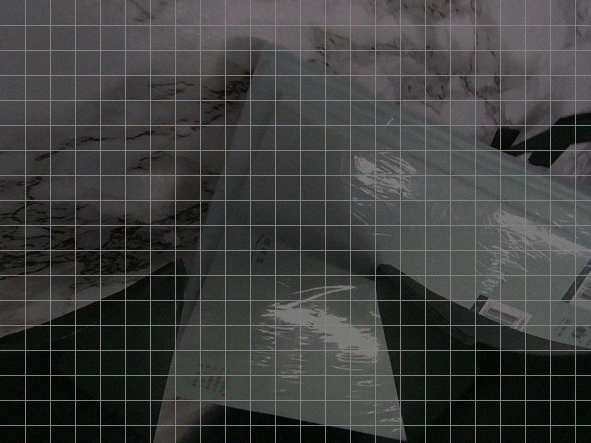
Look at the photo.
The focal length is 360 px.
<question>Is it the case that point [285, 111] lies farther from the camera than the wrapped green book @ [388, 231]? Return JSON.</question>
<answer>{"estimate": false}</answer>
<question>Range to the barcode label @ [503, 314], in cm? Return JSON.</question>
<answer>{"estimate_cm": 16.7}</answer>
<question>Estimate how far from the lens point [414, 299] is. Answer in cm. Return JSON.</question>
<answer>{"estimate_cm": 10.3}</answer>
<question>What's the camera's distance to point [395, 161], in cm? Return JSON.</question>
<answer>{"estimate_cm": 13.7}</answer>
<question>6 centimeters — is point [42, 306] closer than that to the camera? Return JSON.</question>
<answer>{"estimate": false}</answer>
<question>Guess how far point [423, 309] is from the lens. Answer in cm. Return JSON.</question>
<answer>{"estimate_cm": 9.5}</answer>
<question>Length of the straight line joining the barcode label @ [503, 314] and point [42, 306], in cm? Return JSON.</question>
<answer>{"estimate_cm": 19.4}</answer>
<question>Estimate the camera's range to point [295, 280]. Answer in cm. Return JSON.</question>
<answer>{"estimate_cm": 14.8}</answer>
